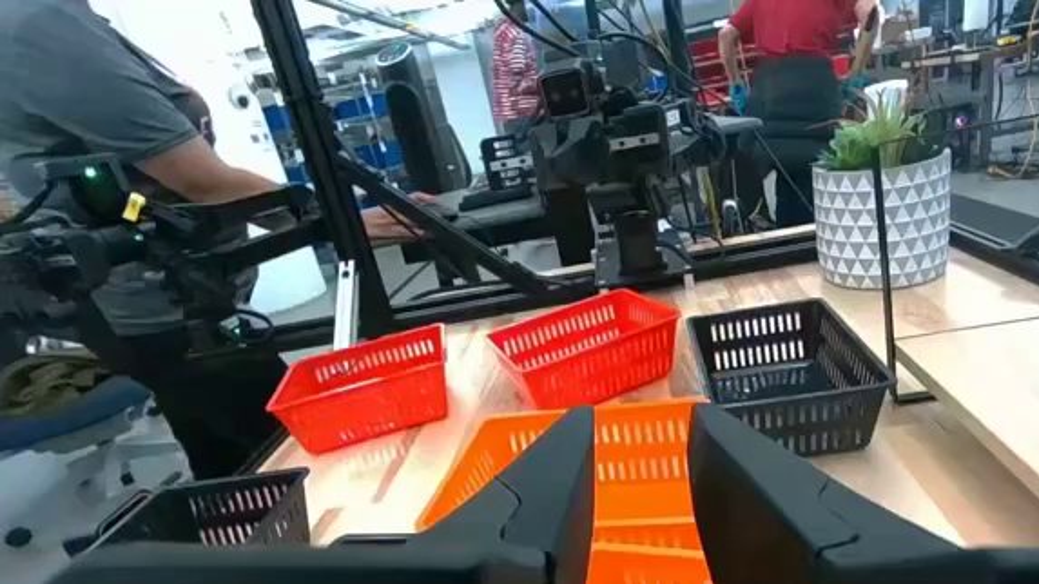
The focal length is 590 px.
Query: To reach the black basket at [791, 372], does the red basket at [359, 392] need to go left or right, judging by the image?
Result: Right
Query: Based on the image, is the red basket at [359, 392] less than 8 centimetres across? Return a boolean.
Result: False
